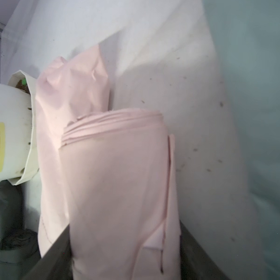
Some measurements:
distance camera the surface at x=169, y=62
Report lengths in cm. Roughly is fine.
Its depth is about 10 cm.

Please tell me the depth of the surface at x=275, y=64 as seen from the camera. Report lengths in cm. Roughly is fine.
Close to 8 cm.

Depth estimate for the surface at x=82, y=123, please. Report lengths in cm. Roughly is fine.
That's 8 cm.

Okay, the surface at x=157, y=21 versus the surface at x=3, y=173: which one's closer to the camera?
The surface at x=157, y=21 is in front.

